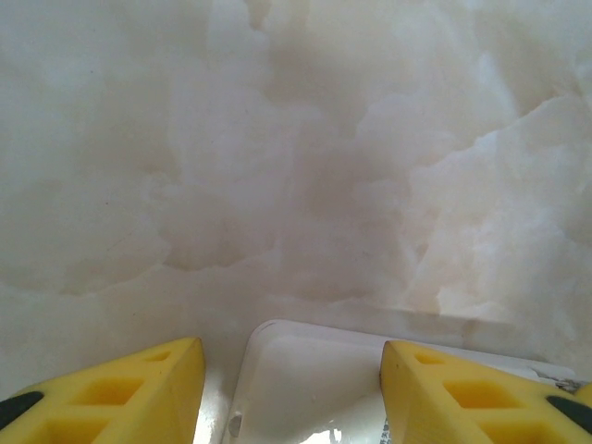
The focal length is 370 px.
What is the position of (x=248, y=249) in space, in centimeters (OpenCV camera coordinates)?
(-1.1, 0.6, 9.6)

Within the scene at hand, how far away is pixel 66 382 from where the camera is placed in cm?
6.8

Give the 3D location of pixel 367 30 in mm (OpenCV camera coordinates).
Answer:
(22, -55, 102)

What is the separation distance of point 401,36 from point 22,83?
9.8 centimetres

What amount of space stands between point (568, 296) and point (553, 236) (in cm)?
2.6

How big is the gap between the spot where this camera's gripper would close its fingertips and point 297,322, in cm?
1.1

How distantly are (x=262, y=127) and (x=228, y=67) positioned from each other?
0.055ft

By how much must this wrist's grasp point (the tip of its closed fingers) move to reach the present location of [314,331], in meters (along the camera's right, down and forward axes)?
(0.006, -0.005, 0.005)

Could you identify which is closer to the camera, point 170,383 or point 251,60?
point 170,383

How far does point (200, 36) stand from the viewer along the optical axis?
88 millimetres

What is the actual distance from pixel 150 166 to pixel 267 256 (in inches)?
1.47

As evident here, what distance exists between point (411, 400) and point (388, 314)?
41mm

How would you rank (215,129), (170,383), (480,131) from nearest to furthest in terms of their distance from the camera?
(170,383) → (215,129) → (480,131)

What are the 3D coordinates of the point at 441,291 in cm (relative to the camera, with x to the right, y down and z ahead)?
(5.0, 2.2, 11.9)

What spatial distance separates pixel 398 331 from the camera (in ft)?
0.376

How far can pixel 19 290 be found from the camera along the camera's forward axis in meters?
0.080

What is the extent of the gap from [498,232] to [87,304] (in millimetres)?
127

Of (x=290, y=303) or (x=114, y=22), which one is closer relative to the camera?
(x=114, y=22)

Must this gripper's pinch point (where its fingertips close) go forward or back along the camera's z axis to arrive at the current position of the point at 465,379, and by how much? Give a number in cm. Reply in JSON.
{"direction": "back", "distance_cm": 2.3}

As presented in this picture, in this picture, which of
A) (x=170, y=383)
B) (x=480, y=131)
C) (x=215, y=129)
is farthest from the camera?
(x=480, y=131)

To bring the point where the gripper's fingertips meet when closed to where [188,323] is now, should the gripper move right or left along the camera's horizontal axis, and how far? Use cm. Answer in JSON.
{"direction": "left", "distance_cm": 2.7}

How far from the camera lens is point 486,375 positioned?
0.072 metres

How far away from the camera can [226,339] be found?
9.7 centimetres

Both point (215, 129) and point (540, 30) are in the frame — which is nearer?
point (215, 129)

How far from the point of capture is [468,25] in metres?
0.113

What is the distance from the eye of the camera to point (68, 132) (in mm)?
81

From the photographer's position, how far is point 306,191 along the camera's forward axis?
0.100 metres
